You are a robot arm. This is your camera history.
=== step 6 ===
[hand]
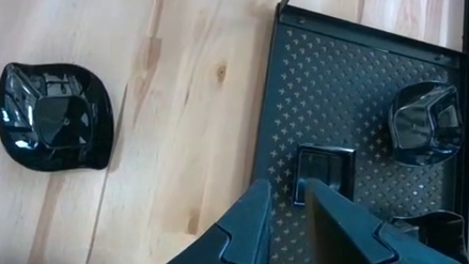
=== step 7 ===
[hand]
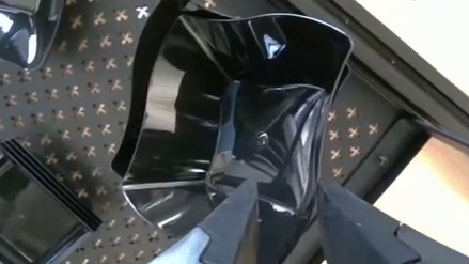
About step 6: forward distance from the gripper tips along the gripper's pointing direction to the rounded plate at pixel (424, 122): 250 mm
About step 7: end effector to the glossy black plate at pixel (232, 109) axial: 58 mm
